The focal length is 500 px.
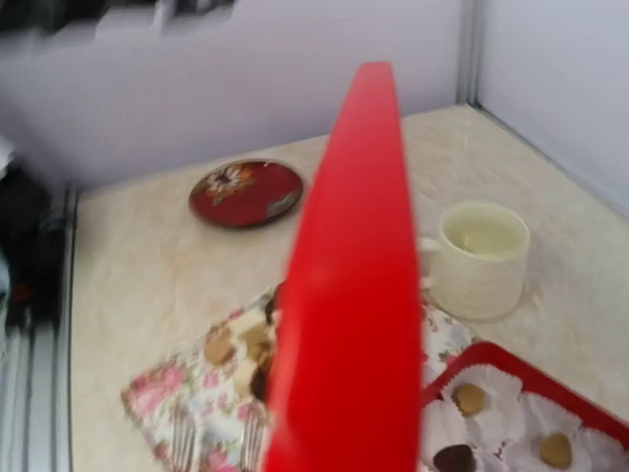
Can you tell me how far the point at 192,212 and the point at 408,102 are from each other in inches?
18.21

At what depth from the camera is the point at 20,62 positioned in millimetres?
631

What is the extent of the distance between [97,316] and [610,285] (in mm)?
586

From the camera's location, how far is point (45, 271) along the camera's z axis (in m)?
0.596

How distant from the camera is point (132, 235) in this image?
2.184 feet

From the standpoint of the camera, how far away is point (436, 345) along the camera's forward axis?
473mm

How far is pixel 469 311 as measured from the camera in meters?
0.487

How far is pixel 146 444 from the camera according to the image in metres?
0.419

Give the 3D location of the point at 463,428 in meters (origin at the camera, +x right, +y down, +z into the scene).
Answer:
(0.127, 0.159, 0.391)

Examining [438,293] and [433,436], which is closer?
[433,436]

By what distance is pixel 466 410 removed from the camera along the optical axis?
401 mm

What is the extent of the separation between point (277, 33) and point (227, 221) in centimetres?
31.6

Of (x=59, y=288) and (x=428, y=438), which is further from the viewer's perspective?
(x=59, y=288)

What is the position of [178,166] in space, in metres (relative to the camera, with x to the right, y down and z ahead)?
(-0.220, -0.117, 0.818)

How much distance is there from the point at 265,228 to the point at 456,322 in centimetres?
28.1

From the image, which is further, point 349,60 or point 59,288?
point 349,60

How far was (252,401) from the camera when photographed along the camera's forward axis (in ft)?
1.454

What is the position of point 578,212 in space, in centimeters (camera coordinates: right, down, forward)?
(35.5, -3.1, 61.5)

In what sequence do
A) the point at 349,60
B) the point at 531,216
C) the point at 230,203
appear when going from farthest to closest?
the point at 349,60 > the point at 230,203 > the point at 531,216

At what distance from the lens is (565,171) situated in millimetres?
694

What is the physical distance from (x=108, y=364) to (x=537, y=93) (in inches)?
28.81

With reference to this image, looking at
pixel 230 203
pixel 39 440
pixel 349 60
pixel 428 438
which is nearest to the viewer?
pixel 428 438

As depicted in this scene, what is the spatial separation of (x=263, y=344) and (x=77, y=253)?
13.05 inches
